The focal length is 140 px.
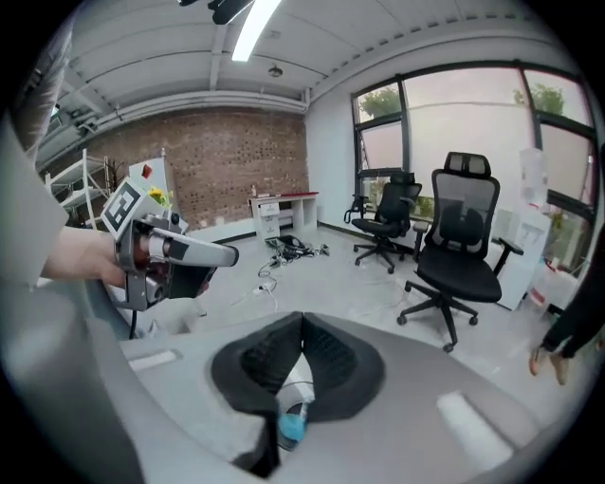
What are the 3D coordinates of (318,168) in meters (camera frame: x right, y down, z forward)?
(0.332, -1.582, 2.862)

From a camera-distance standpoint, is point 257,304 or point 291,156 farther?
point 291,156

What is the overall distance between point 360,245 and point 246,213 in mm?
2185

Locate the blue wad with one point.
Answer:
(290, 429)

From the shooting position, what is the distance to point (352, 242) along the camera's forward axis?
2218mm

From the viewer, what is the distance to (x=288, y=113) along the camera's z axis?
2.483m

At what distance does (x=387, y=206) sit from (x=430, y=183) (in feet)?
2.472

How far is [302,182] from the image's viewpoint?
3180 millimetres

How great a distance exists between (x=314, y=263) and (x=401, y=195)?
1396mm

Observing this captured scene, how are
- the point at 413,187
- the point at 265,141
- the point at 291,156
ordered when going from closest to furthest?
the point at 413,187
the point at 265,141
the point at 291,156

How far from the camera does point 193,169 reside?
6.493 ft

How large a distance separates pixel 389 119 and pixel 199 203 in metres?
3.428

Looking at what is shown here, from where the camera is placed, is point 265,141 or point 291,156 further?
point 291,156

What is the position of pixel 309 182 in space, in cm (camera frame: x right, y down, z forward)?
(16.4, -139.6, 321.5)

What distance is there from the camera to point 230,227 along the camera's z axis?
2618 mm

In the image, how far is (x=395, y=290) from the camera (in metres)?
1.103

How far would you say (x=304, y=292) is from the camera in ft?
3.984

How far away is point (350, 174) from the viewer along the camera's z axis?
235.7 cm
